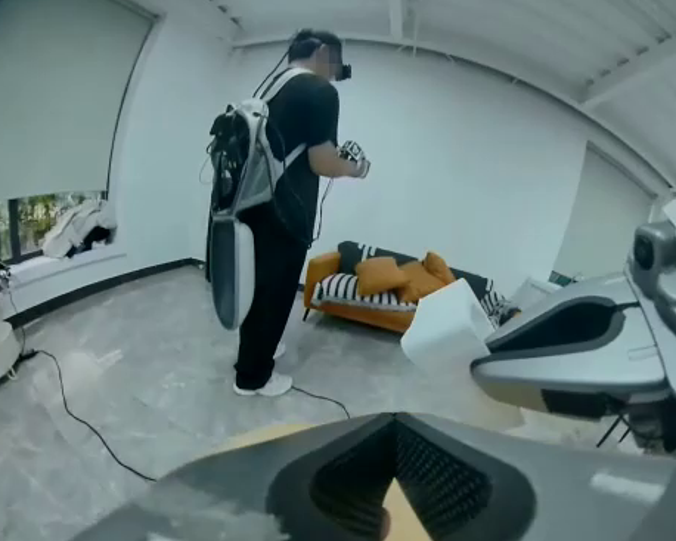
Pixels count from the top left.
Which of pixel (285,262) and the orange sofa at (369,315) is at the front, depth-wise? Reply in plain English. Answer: I'd say pixel (285,262).
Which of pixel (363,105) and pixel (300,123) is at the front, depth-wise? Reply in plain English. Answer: I'd say pixel (300,123).
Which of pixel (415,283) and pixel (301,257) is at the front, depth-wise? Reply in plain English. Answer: I'd say pixel (301,257).
